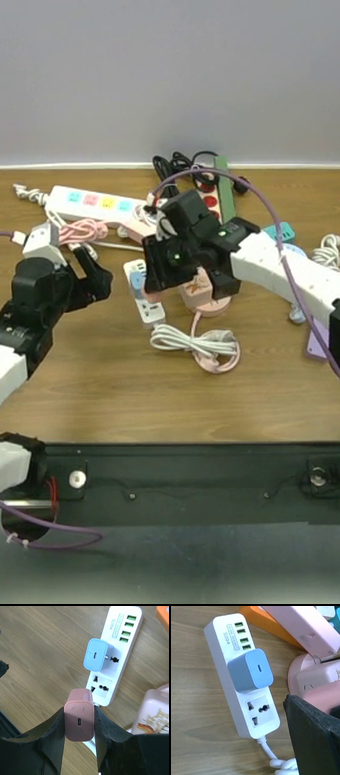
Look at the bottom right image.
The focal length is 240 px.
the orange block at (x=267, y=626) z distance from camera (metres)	0.346
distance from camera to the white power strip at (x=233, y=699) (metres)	0.292
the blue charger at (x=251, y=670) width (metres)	0.049
